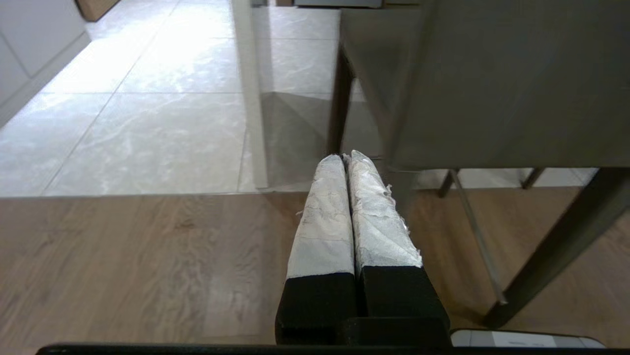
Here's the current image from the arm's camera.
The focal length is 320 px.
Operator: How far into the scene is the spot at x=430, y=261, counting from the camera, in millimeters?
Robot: Roughly 853 millimeters.
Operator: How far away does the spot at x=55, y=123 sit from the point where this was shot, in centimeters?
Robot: 117.1 centimeters or so.
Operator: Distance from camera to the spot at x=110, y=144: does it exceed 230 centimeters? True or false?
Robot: false
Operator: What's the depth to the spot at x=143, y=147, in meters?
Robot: The camera is 1.096 meters from the spot at x=143, y=147.
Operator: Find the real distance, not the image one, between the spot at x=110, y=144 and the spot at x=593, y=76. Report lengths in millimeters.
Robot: Somewhere around 1270 millimeters.
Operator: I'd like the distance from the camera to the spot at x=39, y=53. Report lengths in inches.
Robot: Maybe 51.8 inches.
